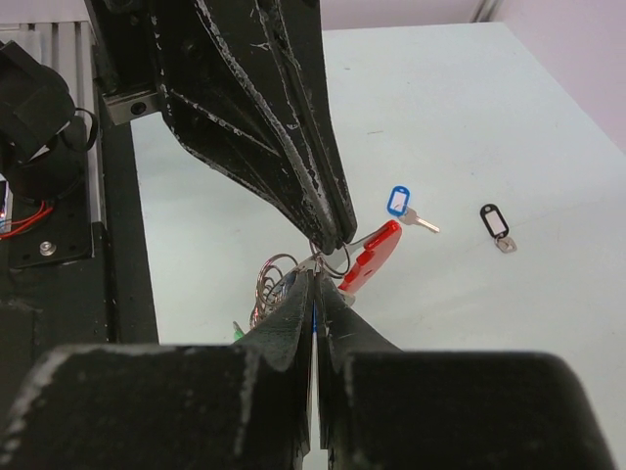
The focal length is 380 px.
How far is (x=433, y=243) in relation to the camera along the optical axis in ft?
1.482

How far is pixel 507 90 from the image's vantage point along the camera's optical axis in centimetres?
63.1

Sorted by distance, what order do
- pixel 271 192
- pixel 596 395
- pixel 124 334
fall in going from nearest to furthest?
pixel 271 192
pixel 124 334
pixel 596 395

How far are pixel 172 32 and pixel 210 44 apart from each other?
0.044 feet

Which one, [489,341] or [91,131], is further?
[91,131]

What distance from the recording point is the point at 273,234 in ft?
1.403

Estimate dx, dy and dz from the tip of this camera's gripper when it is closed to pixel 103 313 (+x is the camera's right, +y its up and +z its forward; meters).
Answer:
(-0.200, -0.055, 0.206)

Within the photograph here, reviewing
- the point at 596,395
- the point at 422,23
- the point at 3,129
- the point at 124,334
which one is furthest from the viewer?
the point at 422,23

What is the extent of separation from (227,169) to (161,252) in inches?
11.17

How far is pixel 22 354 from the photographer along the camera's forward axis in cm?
32.7

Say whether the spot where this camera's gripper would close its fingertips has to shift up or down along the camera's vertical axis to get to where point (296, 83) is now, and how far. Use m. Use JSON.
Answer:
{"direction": "up", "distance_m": 0.065}

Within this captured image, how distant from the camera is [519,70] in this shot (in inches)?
26.17

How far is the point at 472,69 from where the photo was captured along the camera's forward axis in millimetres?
647

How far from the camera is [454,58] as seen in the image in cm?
65.7

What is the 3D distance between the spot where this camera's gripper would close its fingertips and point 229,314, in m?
0.248

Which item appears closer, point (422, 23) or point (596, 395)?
point (596, 395)

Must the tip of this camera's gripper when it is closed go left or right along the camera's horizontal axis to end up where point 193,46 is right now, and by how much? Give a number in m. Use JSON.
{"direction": "left", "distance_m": 0.040}

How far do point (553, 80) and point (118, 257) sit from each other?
2.417 ft

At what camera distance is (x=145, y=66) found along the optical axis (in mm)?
146

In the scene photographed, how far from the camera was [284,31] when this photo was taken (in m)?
0.116

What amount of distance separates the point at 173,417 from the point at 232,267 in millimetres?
378

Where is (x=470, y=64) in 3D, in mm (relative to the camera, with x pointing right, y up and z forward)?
(265, 299, 655)

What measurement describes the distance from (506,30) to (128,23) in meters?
0.800

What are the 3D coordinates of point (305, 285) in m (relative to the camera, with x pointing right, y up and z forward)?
(-0.004, -0.016, 0.127)

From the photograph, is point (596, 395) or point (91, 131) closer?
point (596, 395)

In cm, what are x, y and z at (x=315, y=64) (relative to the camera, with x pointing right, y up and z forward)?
(-0.1, 5.5, 12.1)

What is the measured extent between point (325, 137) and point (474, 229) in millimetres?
396
